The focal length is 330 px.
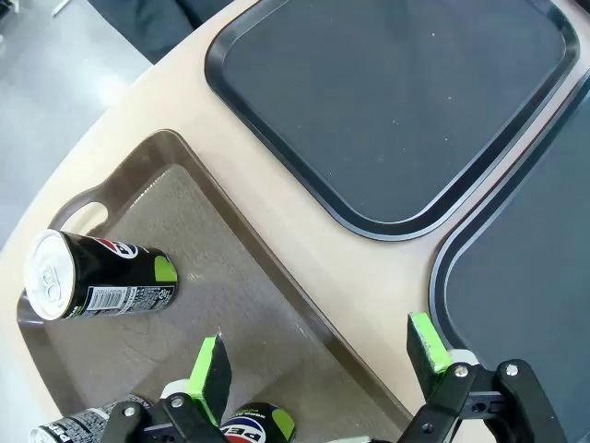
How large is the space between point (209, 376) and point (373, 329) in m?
0.15

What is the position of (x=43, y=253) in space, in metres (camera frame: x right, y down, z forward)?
(-0.146, 0.008, 0.148)

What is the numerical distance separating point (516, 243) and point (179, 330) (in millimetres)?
278

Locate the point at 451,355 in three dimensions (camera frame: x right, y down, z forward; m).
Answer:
(0.049, 0.038, 0.097)

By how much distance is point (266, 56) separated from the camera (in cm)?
26.8

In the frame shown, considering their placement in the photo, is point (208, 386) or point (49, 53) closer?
point (208, 386)

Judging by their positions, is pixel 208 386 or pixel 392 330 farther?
pixel 392 330

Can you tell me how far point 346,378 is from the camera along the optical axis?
0.756 ft

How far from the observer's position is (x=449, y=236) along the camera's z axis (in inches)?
9.13

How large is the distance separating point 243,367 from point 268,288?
0.07 metres

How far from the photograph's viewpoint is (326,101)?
0.26 metres

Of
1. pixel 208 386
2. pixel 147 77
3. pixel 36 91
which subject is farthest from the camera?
pixel 36 91

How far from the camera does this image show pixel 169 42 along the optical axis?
0.36m

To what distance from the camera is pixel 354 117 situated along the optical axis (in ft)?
0.82

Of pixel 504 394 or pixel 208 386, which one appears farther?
pixel 208 386

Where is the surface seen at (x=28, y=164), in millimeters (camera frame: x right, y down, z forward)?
(-1229, -330, 1109)

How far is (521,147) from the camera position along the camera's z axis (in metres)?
0.23

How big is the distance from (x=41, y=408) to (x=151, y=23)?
502 mm

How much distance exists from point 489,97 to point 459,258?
0.464 ft

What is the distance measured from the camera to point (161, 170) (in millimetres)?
271

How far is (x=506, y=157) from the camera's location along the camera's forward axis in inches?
9.05

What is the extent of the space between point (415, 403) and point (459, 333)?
0.208ft

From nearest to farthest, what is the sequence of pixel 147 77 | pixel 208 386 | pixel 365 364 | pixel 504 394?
pixel 504 394 → pixel 208 386 → pixel 365 364 → pixel 147 77
